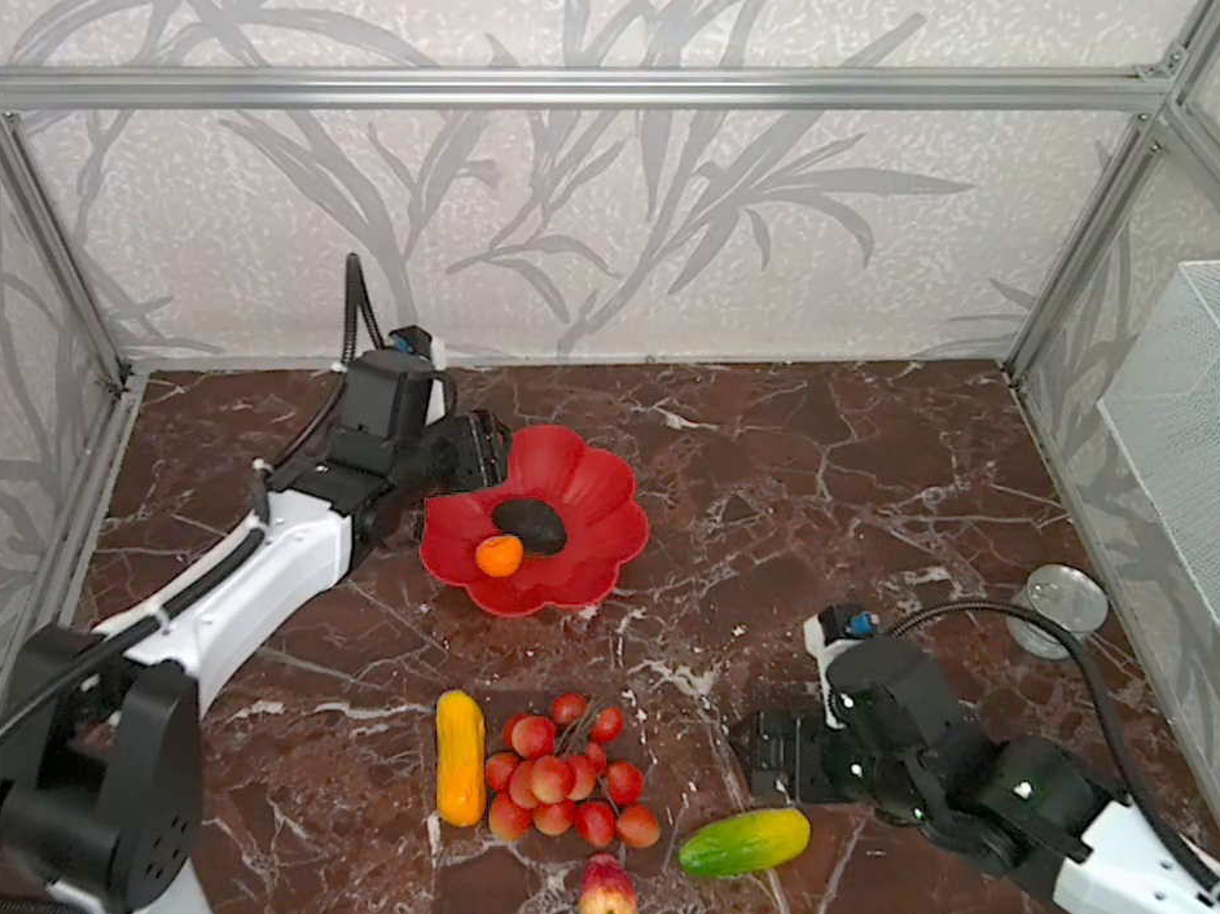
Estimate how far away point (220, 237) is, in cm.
112.9
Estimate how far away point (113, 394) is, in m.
1.256
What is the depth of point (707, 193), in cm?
109.5
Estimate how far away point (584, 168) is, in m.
1.065
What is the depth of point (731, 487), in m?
1.120
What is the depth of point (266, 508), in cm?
60.9
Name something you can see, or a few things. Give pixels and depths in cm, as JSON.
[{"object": "red fake strawberry", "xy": [608, 899], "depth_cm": 78.4}, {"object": "red lychee bunch", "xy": [556, 774], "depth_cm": 81.6}]
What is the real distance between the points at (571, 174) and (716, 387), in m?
0.337
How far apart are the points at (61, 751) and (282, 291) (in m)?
0.786
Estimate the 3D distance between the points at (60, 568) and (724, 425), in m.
0.798
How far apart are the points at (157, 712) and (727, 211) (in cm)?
87.3
